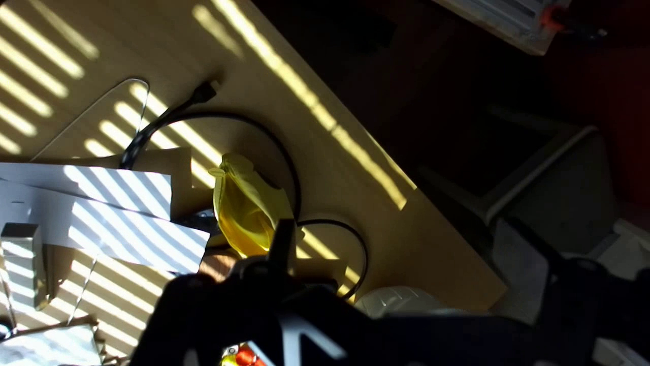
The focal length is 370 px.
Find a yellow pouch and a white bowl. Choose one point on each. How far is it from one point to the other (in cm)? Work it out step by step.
Yellow pouch: pixel (244, 208), depth ~ 50.8 cm
White bowl: pixel (394, 299), depth ~ 57.6 cm
Offset in the image plane ~ 26.1 cm
Depth offset = 57.6 - 50.8 = 6.8 cm
Total distance = sqrt(offset in the image plane**2 + depth offset**2) = sqrt(26.1**2 + 6.8**2) = 27.0 cm
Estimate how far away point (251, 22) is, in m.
0.472
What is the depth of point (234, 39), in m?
0.474
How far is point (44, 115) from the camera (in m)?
0.447
